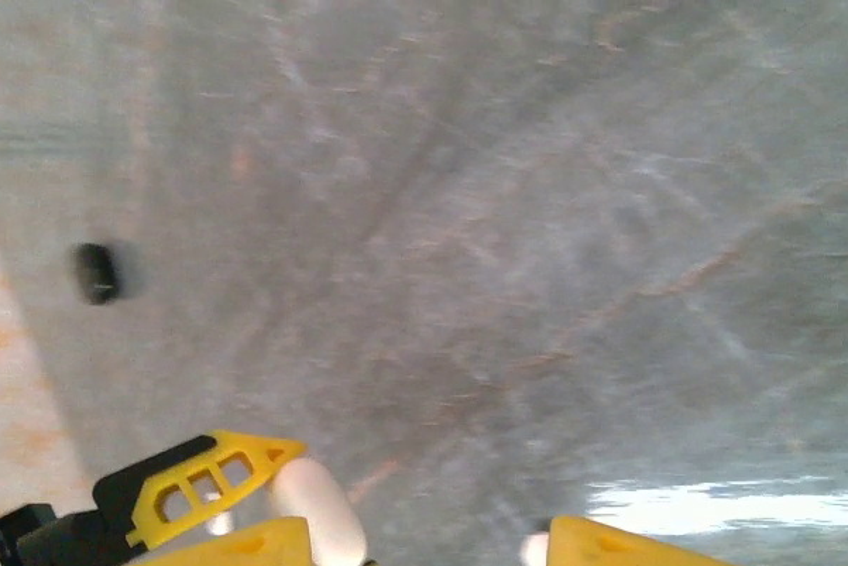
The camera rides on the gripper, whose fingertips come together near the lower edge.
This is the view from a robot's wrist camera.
[INFO] Gripper-view vertical move to the pale blob: Down.
[INFO] forward distance from the gripper tips along the gripper's axis to the pale blob: 8.0 cm.
[INFO] the pale blob left-right relation to gripper: Right.
